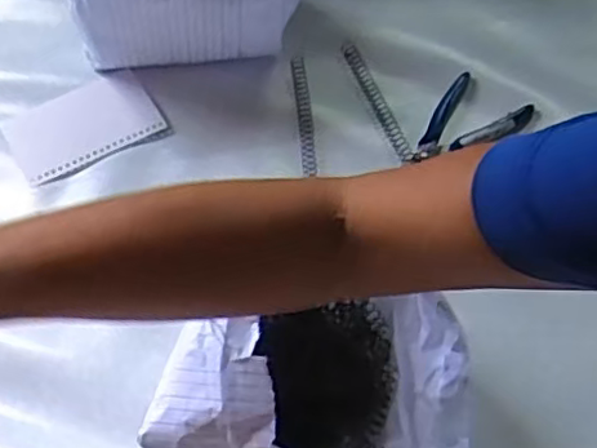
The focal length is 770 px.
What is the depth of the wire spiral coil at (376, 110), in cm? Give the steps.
Opposite edges: (345, 44), (407, 160)
Physical span ≈ 11.7 cm
Apparent span = √((407 - 345)² + (160 - 44)²) = 132 px
Depth = focal length · physical span / apparent span = 770 · 11.7 / 132 = 68.2 cm
